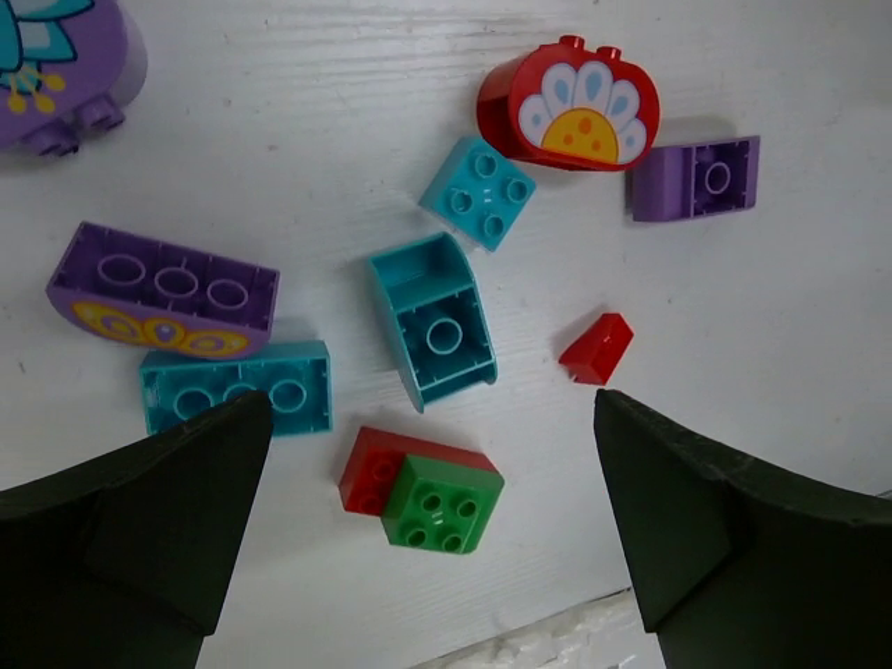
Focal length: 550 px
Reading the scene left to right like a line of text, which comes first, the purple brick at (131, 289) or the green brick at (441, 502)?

The purple brick.

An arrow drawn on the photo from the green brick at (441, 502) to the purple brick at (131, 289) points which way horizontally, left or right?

Left.

